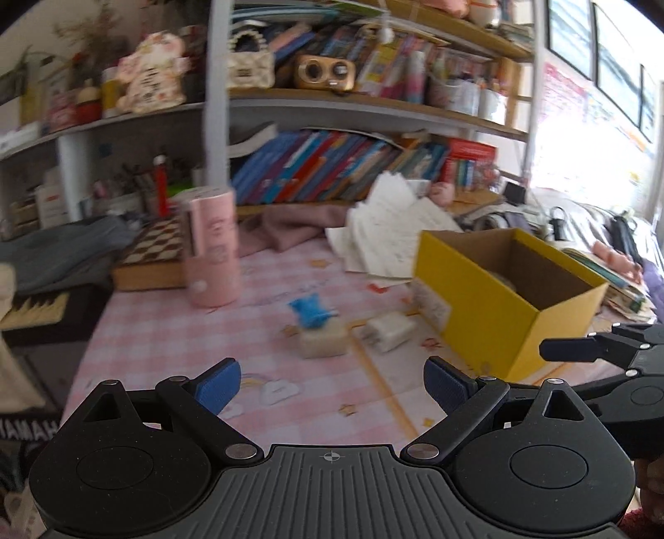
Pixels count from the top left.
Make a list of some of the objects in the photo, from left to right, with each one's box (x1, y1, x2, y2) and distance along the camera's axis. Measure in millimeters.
- pink cylindrical container: [177, 187, 241, 307]; 374 mm
- white handbag: [227, 30, 274, 88]; 528 mm
- book: [236, 132, 290, 204]; 704 mm
- pink cloth: [239, 204, 349, 257]; 641 mm
- book: [247, 131, 309, 205]; 742 mm
- book: [261, 130, 321, 204]; 729 mm
- book: [268, 22, 312, 53]; 541 mm
- book: [274, 32, 316, 62]; 571 mm
- book: [275, 131, 341, 203]; 750 mm
- book: [284, 131, 349, 202]; 733 mm
- blue plastic toy: [288, 293, 334, 329]; 357 mm
- gold radio: [295, 55, 356, 92]; 571 mm
- book: [295, 134, 361, 202]; 749 mm
- book: [305, 135, 371, 202]; 754 mm
- book: [314, 139, 375, 202]; 787 mm
- book: [324, 141, 386, 200]; 782 mm
- white paper stack: [326, 172, 461, 287]; 652 mm
- yellow cardboard box: [413, 229, 608, 381]; 311 mm

